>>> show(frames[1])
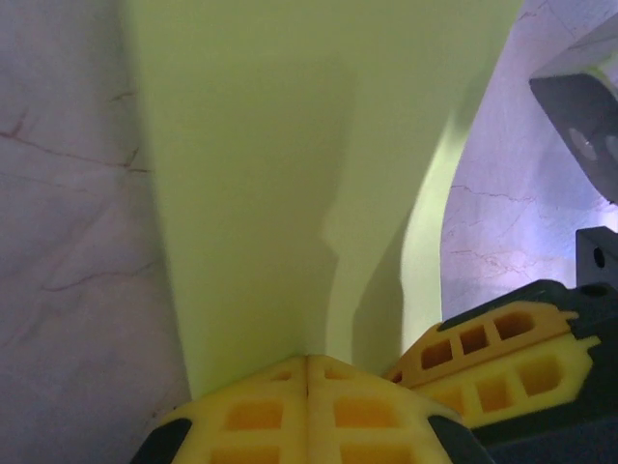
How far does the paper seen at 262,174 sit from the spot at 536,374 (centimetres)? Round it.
8

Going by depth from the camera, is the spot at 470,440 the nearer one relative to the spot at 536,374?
Yes

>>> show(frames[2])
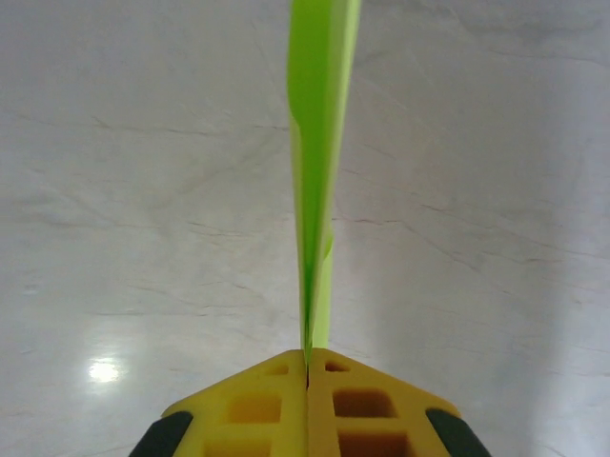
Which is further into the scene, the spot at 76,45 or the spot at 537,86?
spot at 537,86

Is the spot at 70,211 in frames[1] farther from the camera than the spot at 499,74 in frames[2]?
No

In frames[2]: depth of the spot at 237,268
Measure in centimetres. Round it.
21

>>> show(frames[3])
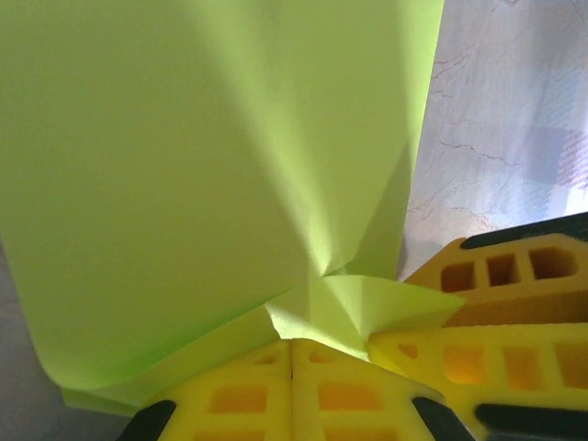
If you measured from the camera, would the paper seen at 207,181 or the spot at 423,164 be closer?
paper seen at 207,181

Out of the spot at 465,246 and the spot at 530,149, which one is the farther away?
spot at 530,149

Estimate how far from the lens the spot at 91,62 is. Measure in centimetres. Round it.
5

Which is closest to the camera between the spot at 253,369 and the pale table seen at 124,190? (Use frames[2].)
spot at 253,369

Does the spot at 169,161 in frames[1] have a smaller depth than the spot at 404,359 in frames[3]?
Yes

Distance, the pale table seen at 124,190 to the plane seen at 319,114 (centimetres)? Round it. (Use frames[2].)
11

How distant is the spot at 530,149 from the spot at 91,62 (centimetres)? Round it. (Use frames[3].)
22

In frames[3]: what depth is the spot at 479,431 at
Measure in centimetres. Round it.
8

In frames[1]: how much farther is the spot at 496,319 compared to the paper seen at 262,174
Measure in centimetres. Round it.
3

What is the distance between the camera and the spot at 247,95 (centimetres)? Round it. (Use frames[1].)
7

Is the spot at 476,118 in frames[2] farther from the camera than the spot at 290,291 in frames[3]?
Yes

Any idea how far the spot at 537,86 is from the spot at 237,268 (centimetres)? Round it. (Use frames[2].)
21

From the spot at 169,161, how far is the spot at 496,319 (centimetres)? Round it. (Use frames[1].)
10

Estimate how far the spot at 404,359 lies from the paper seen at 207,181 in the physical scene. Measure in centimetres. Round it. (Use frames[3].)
7

